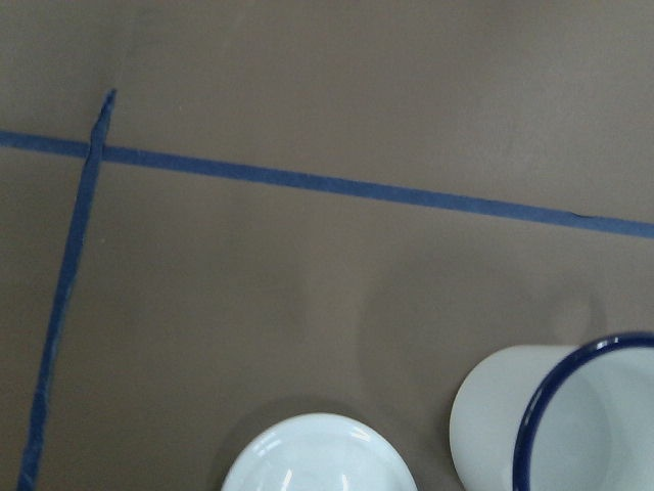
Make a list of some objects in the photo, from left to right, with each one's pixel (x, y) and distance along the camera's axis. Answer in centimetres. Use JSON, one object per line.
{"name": "blue tape", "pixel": [7, 139], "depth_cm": 27.7}
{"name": "blue tape", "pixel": [32, 454], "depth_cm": 24.9}
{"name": "blue tape", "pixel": [213, 168], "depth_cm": 28.3}
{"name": "white plate", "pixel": [317, 451], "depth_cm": 25.3}

